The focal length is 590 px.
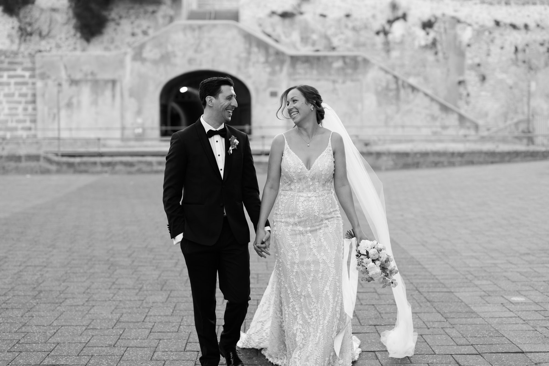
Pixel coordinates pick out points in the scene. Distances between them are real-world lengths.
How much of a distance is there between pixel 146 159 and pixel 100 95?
5571 mm

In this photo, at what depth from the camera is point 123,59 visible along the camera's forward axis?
22.4m

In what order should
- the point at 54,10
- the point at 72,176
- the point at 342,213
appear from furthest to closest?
the point at 54,10 > the point at 72,176 > the point at 342,213

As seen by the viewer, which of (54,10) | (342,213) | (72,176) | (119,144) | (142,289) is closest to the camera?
(142,289)

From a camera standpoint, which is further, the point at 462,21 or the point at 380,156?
the point at 462,21

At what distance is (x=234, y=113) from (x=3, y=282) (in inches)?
840

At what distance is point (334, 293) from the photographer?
12.6 ft

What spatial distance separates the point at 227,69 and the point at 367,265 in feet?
64.1

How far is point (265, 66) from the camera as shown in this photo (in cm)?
2247

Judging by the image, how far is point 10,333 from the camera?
462 cm

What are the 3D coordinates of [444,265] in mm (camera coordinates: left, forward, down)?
(-1984, 6879, 958)

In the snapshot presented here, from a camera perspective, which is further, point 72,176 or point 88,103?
point 88,103

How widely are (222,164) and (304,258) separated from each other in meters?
0.82

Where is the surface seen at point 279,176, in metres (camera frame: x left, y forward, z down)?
(-0.04, 4.06, -0.04)

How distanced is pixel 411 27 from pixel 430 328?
27171mm

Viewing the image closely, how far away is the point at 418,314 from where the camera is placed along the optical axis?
5.11m

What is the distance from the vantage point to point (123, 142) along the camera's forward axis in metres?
22.2

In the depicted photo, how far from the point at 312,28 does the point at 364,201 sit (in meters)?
26.3

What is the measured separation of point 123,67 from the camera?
22.4 m

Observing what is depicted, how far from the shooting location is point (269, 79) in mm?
22547

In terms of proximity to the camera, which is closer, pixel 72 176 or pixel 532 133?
pixel 72 176

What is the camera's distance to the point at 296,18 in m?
29.3

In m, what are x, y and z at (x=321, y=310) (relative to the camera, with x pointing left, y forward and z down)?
(-0.31, 3.80, 0.82)
